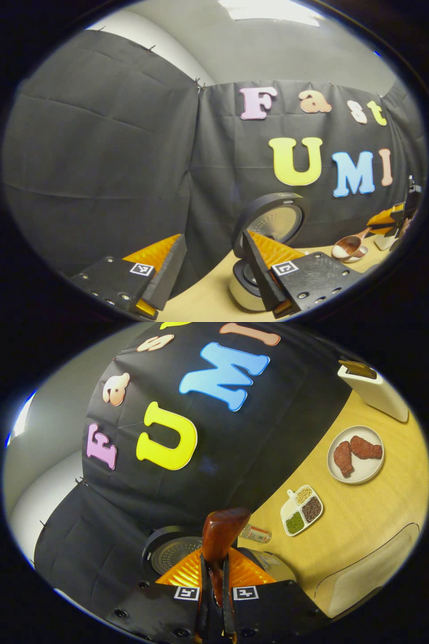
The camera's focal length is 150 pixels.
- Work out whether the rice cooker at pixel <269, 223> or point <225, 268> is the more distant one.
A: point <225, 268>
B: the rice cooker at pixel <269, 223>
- A
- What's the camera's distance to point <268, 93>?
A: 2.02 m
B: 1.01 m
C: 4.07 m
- B
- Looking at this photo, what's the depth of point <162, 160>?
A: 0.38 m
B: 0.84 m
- B
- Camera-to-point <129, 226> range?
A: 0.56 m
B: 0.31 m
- A
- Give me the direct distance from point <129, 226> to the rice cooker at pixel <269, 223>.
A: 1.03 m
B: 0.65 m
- B
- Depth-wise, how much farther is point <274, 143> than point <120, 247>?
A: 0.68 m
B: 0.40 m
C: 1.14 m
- B
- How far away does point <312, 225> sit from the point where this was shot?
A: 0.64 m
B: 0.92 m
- A
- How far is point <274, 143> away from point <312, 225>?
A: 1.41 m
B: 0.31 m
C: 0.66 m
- C
